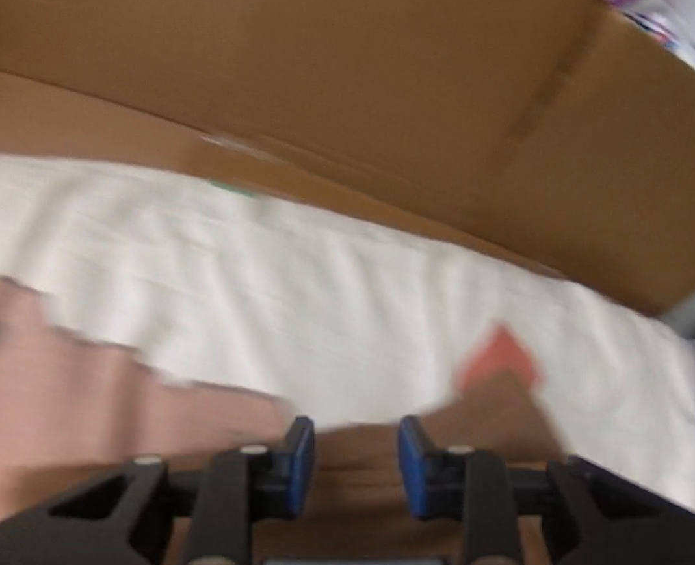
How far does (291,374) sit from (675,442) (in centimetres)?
30.3

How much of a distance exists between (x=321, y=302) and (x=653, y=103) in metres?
0.269

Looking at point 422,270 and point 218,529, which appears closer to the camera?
point 218,529

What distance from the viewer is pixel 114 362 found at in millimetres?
203

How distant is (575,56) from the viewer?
269 mm

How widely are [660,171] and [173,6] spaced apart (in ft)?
1.285

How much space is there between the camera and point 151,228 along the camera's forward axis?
0.850ft

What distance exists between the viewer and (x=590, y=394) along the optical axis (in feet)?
0.986

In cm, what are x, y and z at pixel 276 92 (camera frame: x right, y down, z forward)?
(-5.4, -14.6, 34.1)

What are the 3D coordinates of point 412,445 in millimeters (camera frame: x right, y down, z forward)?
(17, 42, 118)

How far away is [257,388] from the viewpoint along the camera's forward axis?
0.733 feet

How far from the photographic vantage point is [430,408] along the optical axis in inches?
9.85

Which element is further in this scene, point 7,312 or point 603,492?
point 7,312

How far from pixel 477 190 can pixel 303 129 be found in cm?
14.7

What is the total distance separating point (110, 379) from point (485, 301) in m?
0.239

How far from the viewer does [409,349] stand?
270mm

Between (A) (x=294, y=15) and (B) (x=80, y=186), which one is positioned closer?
(B) (x=80, y=186)

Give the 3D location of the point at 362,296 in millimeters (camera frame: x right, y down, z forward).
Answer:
(9, 9, 283)

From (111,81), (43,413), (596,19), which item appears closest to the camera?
(43,413)

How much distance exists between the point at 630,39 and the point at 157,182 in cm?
32.0

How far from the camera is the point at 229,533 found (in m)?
0.068

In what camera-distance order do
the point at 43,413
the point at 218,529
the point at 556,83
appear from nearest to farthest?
the point at 218,529
the point at 43,413
the point at 556,83

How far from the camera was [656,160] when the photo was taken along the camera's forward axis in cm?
29.9
